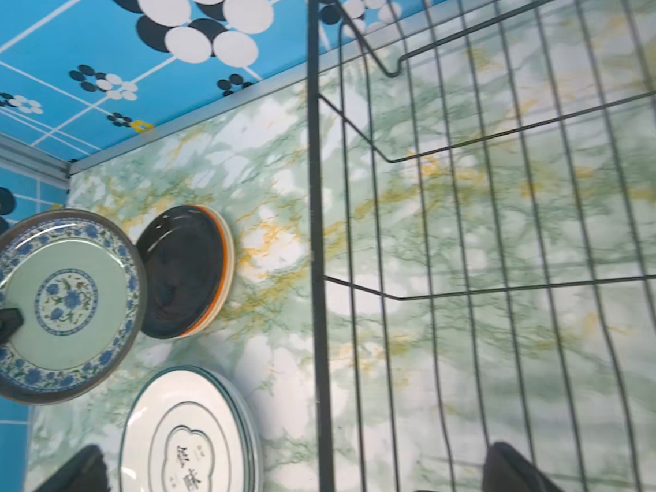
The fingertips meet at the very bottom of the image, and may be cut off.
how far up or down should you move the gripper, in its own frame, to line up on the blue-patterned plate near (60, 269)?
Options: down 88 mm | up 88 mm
down 88 mm
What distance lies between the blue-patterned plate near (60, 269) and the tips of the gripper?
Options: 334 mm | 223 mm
334 mm
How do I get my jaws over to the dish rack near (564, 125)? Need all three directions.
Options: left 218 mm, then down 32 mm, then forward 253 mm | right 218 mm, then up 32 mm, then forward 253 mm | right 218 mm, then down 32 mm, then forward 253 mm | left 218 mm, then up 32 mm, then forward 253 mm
right 218 mm, then up 32 mm, then forward 253 mm
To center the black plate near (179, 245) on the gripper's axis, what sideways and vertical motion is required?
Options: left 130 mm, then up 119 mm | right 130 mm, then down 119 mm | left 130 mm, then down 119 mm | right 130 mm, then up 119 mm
left 130 mm, then down 119 mm
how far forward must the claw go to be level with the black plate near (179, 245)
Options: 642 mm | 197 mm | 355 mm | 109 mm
355 mm
